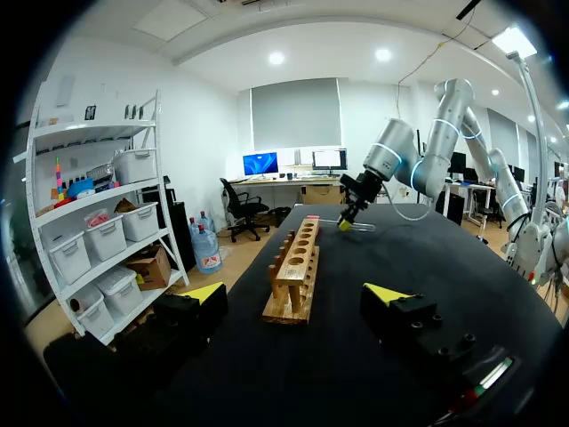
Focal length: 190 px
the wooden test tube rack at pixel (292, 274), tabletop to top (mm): 86
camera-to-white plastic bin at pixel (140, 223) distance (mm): 1008
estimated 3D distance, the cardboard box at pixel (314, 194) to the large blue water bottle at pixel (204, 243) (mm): 1265
